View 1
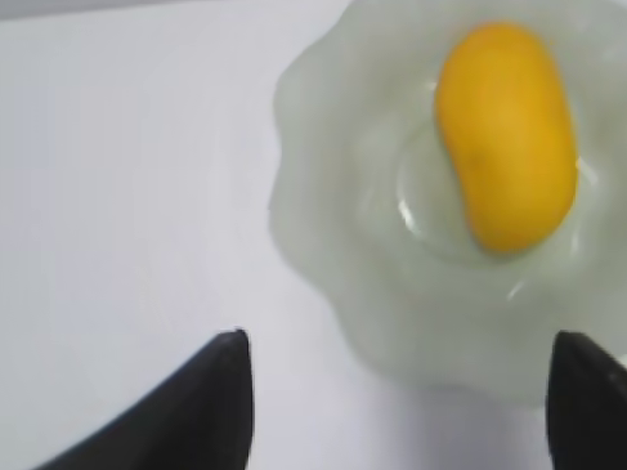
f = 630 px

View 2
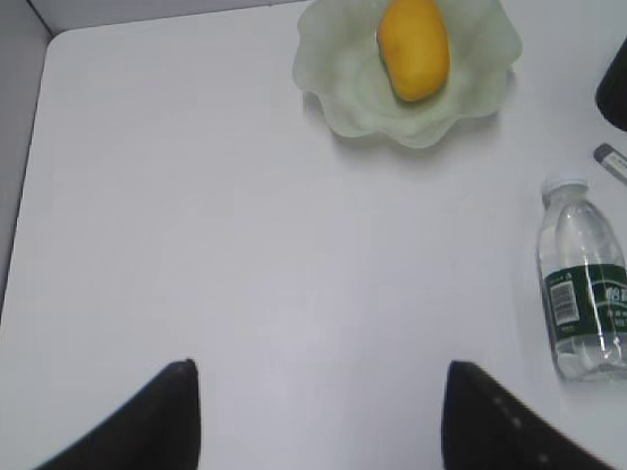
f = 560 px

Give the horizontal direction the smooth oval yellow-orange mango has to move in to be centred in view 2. left
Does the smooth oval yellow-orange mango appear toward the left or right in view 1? right
